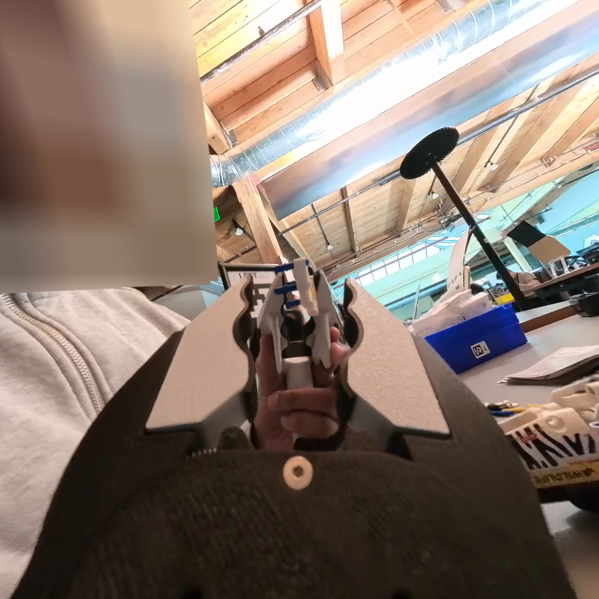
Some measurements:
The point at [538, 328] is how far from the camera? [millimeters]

720

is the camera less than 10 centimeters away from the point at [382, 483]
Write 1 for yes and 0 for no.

1

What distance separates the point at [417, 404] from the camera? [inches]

2.6

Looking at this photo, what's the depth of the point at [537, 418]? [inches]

6.1

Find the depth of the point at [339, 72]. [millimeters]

2201

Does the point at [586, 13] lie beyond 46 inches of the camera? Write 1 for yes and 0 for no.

1

